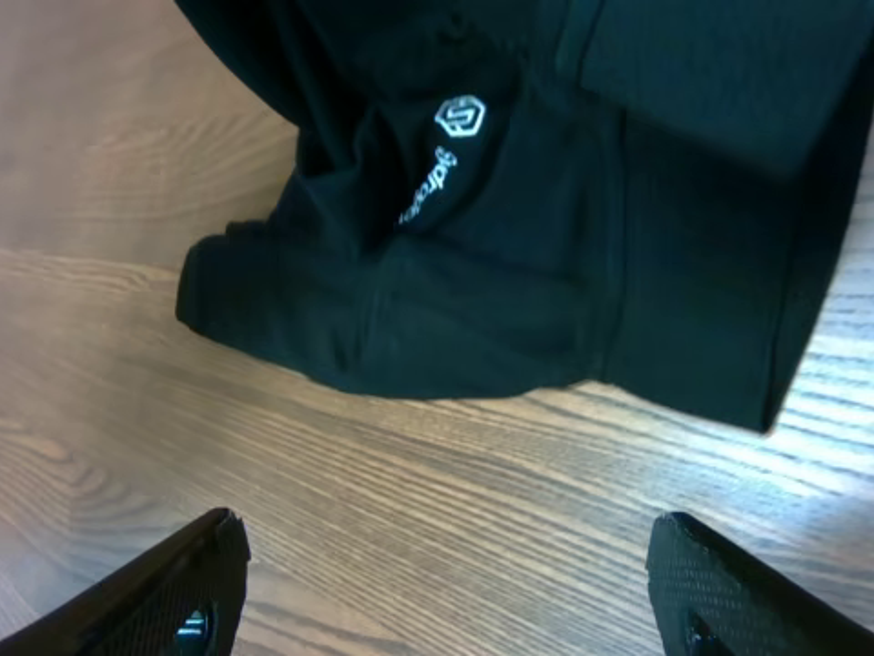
**Question:** left or right of the jaws: the cloth near x=558, y=219
**Answer:** Right

**Question:** find the forward offset of the cloth near x=558, y=219 from the fingertips along the tool axis
**Answer:** Approximately 7.3in

